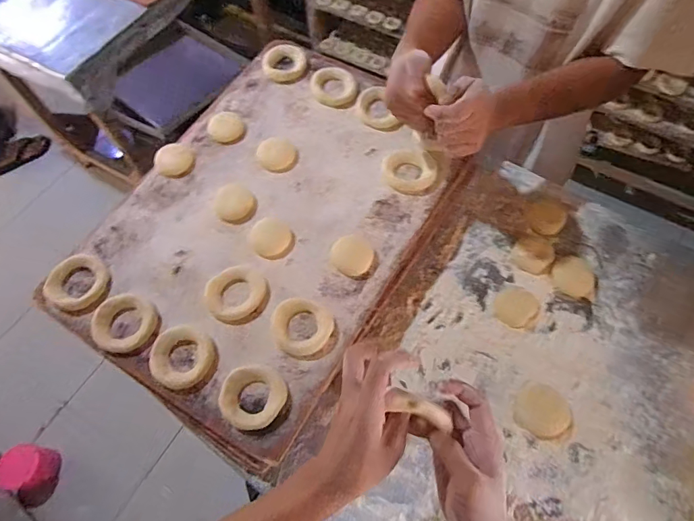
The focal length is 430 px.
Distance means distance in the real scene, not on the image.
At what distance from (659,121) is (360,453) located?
5.021 ft

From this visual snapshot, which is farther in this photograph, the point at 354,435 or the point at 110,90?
the point at 110,90

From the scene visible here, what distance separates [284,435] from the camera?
1.702 ft

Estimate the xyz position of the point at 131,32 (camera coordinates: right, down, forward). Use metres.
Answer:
(-0.647, -0.685, 1.289)

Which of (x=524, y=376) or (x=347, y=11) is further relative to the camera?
(x=347, y=11)

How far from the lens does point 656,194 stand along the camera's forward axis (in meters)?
1.641

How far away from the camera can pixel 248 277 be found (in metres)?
0.601

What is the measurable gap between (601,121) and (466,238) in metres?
1.145

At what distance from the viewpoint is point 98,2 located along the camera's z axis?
130.9cm

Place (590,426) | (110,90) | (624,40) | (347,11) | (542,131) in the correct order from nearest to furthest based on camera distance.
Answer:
1. (590,426)
2. (624,40)
3. (542,131)
4. (110,90)
5. (347,11)

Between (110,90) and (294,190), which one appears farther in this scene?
(110,90)

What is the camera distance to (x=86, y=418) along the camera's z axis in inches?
57.70

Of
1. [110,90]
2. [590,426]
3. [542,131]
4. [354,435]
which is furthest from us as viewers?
[110,90]

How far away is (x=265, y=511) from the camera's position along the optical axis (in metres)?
0.393

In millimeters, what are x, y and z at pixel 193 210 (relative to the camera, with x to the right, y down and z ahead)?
(-234, -76, 655)

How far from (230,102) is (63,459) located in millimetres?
1355

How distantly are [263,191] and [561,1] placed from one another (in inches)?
20.08

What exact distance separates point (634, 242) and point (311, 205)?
19.73 inches

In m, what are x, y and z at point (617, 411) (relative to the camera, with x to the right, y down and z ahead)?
(0.350, 0.195, 0.557)

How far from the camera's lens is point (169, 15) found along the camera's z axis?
1383 millimetres

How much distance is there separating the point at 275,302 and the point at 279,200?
0.172m

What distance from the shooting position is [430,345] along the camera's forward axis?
61.2 cm

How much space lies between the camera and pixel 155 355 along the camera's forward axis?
55.0 centimetres
